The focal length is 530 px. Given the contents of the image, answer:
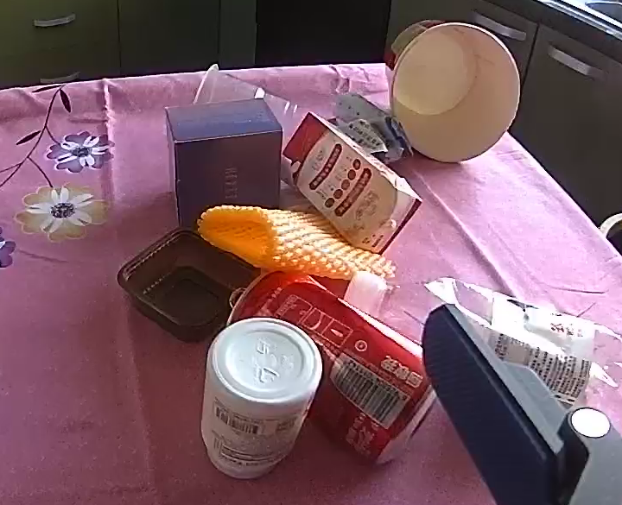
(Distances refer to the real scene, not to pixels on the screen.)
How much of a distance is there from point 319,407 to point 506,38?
2.943 ft

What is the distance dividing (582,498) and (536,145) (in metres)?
1.01

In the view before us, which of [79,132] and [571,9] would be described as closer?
[79,132]

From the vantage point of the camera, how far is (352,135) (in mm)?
442

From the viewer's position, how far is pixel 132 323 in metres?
0.31

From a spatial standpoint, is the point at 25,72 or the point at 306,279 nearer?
the point at 306,279

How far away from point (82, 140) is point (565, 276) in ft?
1.45

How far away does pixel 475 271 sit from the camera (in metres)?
0.40

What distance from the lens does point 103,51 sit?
64.20 inches

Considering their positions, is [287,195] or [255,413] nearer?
[255,413]

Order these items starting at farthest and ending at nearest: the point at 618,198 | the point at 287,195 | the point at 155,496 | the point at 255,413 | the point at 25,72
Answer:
the point at 25,72
the point at 618,198
the point at 287,195
the point at 155,496
the point at 255,413

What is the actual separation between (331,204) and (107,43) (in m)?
1.58

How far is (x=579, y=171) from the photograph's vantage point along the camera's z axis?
895mm

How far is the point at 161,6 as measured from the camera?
1650 mm

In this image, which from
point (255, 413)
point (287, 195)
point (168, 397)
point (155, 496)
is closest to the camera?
point (255, 413)

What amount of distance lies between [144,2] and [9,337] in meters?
1.65

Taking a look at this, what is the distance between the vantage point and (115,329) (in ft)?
1.01

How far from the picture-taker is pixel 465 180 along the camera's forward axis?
1.594ft

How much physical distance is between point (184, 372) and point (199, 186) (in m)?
0.13

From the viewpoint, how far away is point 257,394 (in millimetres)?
192

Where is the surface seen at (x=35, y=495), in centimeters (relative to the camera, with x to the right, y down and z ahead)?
(-12.6, 12.7, 21.8)

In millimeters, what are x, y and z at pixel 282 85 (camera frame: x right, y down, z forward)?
(-28, -177, 548)

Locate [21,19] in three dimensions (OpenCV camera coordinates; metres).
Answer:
(-0.910, -0.733, 1.388)
